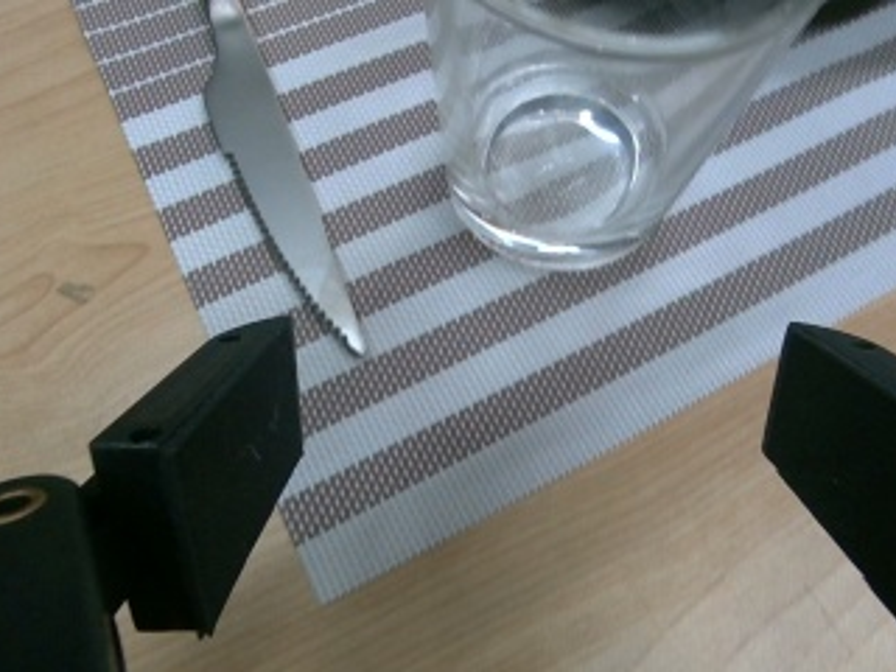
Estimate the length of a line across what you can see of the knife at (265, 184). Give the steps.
Real span ≈ 1.8 cm
Edge pixels: (243, 193), (303, 170)
Apparent span = √((303 - 243)² + (193 - 170)²) = 64 px
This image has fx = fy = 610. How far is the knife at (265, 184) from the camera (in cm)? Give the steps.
Depth = focal length · real span / apparent span = 610 · 1.8 / 64 = 17.2 cm
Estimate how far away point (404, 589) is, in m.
0.14
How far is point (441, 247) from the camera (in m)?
0.17
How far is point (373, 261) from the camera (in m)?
0.17
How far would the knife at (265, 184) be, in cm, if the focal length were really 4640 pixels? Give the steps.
Depth = focal length · real span / apparent span = 4640 · 1.8 / 64 = 130.5 cm
